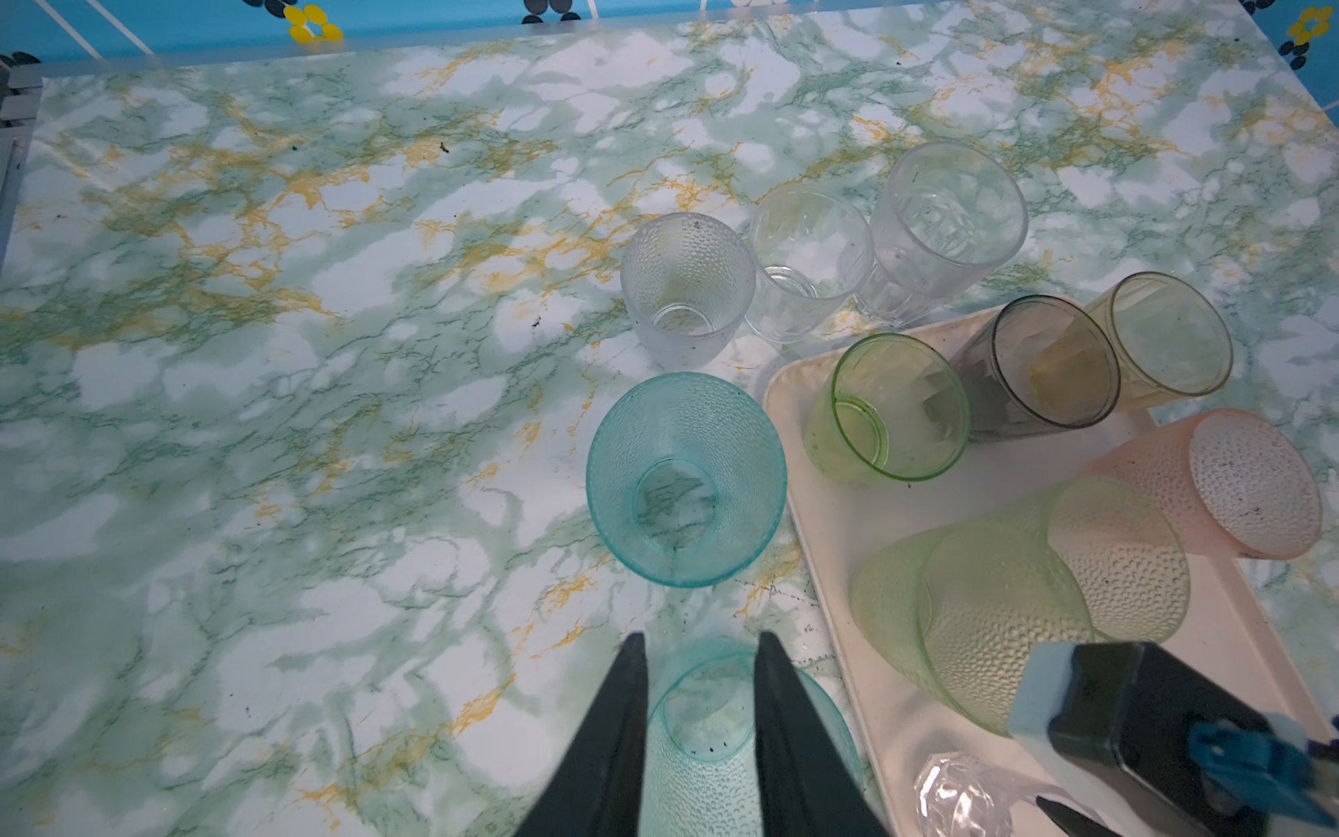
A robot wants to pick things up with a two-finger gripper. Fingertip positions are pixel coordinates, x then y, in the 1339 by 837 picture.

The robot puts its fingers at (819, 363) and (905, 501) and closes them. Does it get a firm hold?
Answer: Yes

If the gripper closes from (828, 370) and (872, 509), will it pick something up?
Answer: Yes

